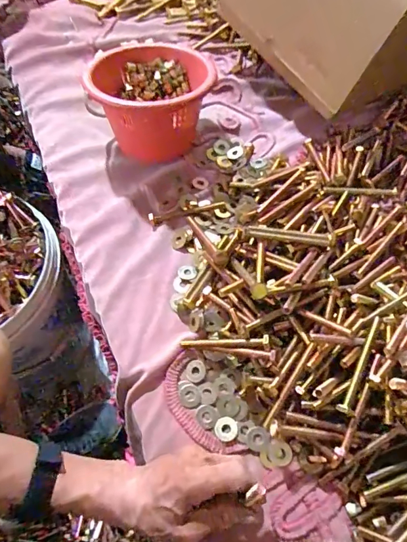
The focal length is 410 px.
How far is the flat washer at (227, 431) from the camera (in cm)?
44.5
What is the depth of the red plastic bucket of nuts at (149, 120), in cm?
59.6
